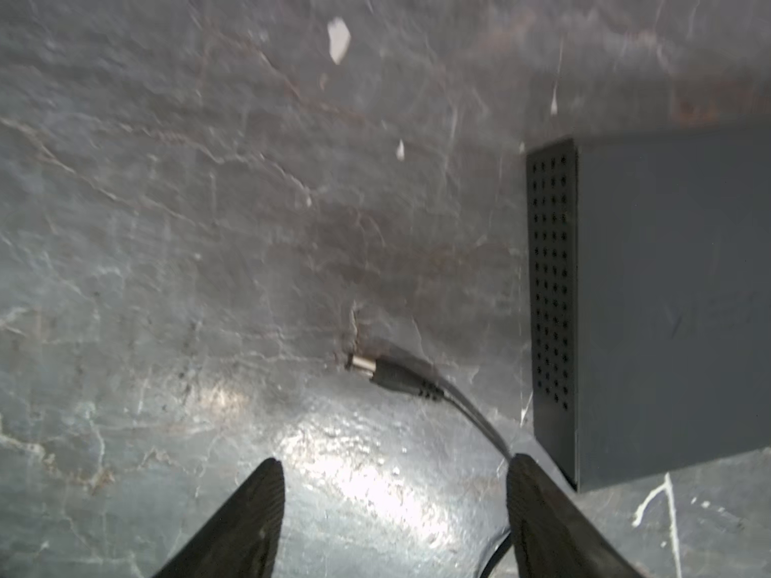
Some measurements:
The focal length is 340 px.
(1) The barrel plug @ (385, 370) within 7 cm of the fingers' ends? Answer yes or no.
Solution: Yes
